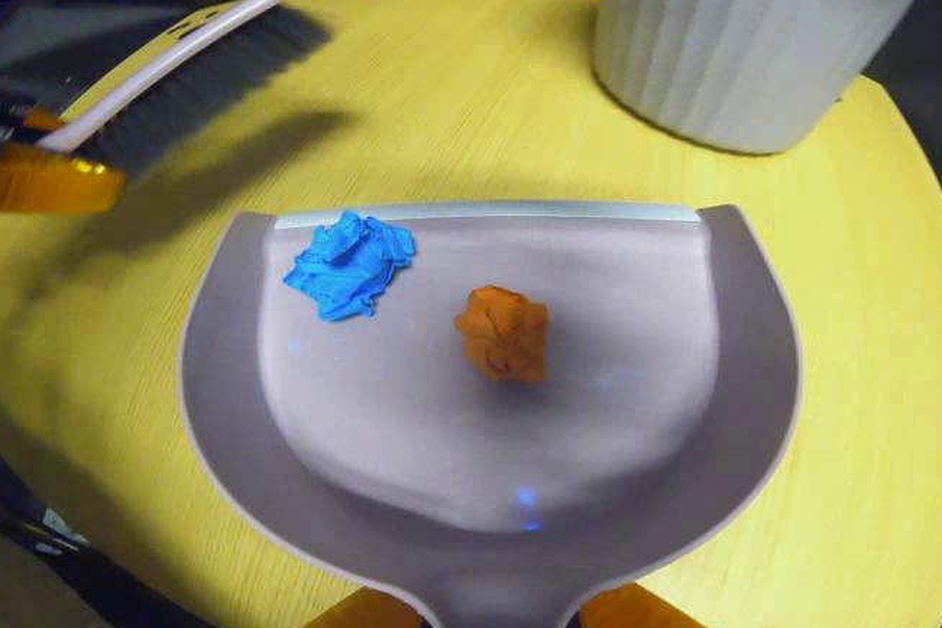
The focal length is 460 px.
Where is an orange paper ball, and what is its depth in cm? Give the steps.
Position in the image: (504, 332)
Edges: (458, 331), (546, 336)
Size in pixels = √((546 - 458)² + (336 - 331)²) = 88 px
Real size ≈ 3.3 cm
Distance = focal length · real size / size in pixels = 460 · 3.3 / 88 = 17.2 cm
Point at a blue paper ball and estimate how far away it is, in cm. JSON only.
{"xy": [349, 264], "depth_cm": 17.4}
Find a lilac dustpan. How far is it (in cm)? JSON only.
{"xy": [497, 462], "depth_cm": 16.2}
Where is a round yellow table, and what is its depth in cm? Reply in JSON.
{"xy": [873, 433], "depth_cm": 19.6}
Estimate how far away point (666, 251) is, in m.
0.175
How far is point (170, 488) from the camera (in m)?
0.199
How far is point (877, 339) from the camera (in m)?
0.215
